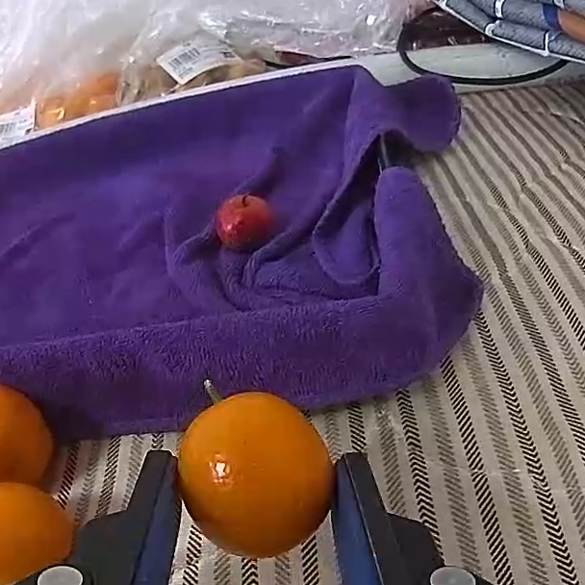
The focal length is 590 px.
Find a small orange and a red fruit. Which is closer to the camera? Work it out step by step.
Small orange: pixel (12, 534), depth ≈ 14.4 cm
Red fruit: pixel (246, 221), depth ≈ 23.8 cm
Compare the depths: 14.4 < 23.8
Closer to the camera: small orange
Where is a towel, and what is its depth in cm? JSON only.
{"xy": [70, 260], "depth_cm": 28.1}
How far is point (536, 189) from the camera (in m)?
0.242
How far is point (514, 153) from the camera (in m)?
0.270
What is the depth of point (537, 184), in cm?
24.4
